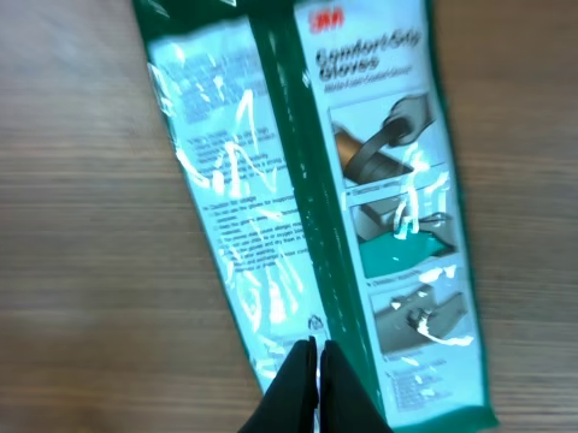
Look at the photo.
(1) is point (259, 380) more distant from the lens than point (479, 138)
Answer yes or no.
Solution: Yes.
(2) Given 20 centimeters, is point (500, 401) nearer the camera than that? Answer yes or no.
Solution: No.
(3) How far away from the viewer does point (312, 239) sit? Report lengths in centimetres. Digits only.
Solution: 21.5
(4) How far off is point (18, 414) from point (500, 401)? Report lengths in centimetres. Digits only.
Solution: 30.7
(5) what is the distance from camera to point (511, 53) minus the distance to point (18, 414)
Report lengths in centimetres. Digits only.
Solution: -7.4
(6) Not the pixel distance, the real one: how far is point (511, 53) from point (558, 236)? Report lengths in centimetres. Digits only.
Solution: 10.4
